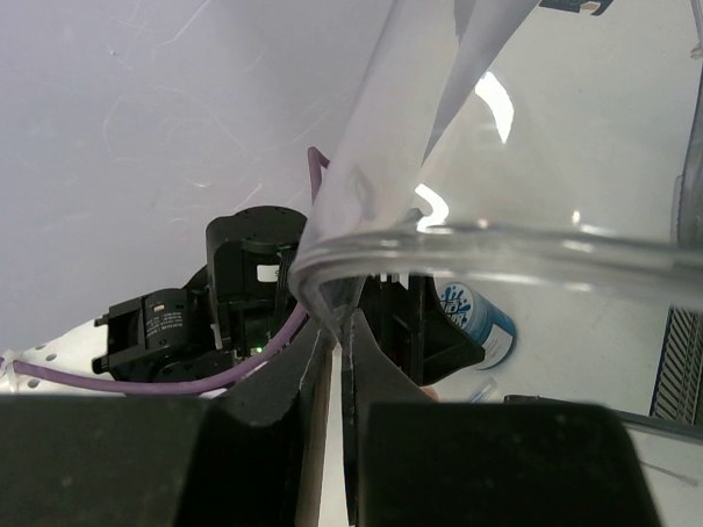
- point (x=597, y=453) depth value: 0.031 meters
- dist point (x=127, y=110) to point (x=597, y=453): 0.596 meters
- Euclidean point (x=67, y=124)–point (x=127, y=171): 0.078 meters
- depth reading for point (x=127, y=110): 0.525 meters
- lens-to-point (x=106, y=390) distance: 0.290 meters
